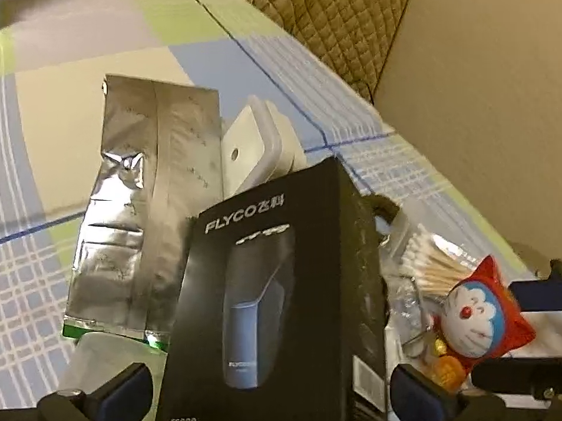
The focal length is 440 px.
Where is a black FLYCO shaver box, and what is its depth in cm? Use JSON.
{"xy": [273, 391], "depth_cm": 13.6}
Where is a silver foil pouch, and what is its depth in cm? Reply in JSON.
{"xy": [161, 133], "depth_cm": 22.3}
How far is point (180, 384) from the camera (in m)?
0.16
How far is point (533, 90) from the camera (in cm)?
64.0
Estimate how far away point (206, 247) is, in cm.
19.0
